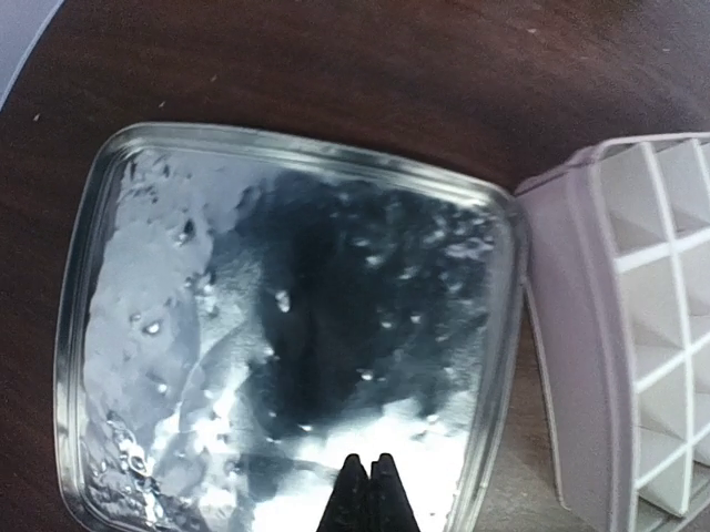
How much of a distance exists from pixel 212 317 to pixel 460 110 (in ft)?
0.47

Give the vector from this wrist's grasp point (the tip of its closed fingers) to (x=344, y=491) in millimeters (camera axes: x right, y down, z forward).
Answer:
(-5, -6, -21)

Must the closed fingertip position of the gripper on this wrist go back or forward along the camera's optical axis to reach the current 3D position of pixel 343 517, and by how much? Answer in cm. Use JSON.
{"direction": "back", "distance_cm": 3.0}

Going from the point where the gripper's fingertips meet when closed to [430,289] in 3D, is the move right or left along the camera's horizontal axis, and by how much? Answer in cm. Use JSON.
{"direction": "right", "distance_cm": 2.6}

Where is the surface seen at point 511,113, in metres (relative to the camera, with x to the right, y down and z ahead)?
(0.073, -0.081, 0.163)

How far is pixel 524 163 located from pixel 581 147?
42mm

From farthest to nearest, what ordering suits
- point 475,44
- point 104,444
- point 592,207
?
point 475,44 → point 104,444 → point 592,207

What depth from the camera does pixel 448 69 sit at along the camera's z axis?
159 millimetres

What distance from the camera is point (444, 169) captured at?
15.5cm

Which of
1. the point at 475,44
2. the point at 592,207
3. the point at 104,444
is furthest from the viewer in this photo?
the point at 475,44

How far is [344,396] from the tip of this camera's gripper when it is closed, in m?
0.05

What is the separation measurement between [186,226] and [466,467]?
0.16m

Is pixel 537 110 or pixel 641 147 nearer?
pixel 641 147

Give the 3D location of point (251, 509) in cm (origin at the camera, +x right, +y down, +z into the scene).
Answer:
(-4.9, 10.1, 13.6)

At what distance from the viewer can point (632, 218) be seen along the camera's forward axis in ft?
0.42

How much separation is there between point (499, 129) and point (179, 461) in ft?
0.69

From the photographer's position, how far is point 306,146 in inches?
5.82

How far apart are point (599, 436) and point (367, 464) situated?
0.10 meters

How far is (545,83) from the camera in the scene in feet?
0.55

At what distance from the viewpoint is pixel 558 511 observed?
157mm

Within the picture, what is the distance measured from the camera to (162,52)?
0.463 ft

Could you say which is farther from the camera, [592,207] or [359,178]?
[359,178]

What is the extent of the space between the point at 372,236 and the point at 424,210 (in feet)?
0.08

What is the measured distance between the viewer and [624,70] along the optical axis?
0.18 metres

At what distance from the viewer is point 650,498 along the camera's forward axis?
13.2 centimetres

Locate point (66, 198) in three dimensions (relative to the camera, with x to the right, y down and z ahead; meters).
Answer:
(-0.139, -0.036, 0.133)

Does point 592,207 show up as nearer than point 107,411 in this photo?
Yes
